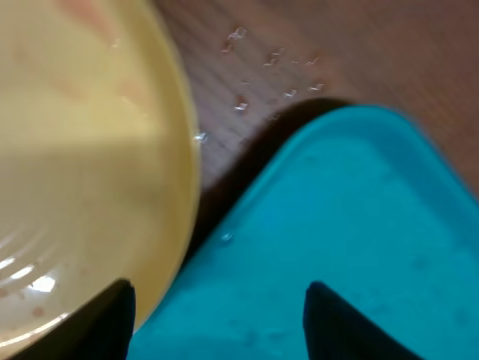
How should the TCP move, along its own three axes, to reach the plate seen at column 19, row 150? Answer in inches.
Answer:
Left by 2.9 in; up by 1.2 in; forward by 1.7 in.
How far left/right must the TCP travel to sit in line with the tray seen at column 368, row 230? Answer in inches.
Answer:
Right by 3.2 in.
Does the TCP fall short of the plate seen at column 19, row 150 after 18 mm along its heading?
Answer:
Yes.
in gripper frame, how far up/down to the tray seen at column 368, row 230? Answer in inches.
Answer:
Down by 1.1 in.
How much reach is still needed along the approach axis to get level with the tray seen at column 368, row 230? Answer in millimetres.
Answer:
About 74 mm.
